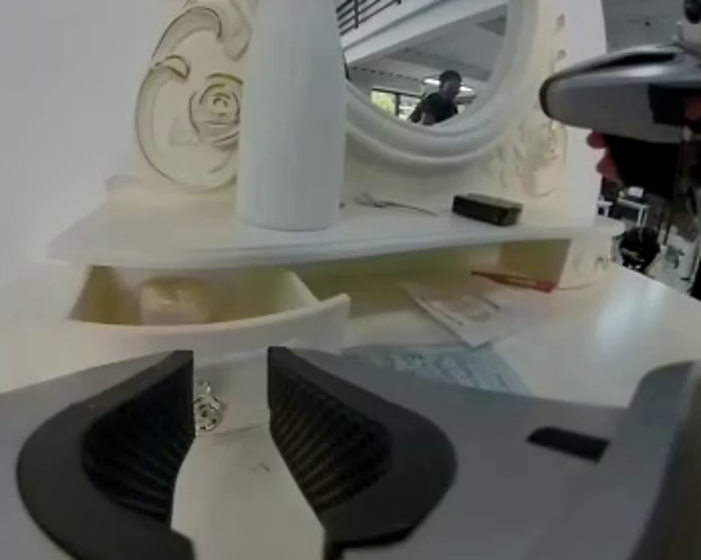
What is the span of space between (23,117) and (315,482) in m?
0.373

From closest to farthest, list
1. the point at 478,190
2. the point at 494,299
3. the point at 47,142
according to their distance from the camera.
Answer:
the point at 47,142, the point at 494,299, the point at 478,190

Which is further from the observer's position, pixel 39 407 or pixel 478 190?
pixel 478 190

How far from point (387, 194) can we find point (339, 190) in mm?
137

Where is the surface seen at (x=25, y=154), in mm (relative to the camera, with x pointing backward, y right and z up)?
(-166, -314, 113)

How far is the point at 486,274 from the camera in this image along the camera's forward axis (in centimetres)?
43.3

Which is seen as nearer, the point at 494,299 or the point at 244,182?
the point at 244,182

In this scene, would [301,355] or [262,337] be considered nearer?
[301,355]

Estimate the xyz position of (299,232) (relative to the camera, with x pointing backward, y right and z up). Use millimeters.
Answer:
(-223, -37, 34)

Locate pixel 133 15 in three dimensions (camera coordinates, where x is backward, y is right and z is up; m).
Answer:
(-0.158, -0.179, 0.240)

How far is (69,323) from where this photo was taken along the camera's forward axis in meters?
0.101

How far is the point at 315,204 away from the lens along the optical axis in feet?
0.729

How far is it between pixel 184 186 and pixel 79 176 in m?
0.111

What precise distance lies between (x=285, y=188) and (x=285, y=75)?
0.081 metres

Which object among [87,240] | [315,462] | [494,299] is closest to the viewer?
[315,462]

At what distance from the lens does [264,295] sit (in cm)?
21.5

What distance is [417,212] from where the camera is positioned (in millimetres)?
342

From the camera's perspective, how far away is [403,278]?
0.377 meters

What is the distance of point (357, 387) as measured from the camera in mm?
87

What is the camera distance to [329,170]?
218mm

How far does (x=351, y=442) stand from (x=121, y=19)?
0.346 m

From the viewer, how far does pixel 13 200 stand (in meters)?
0.178

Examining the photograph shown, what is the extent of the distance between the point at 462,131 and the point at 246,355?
14.50 inches
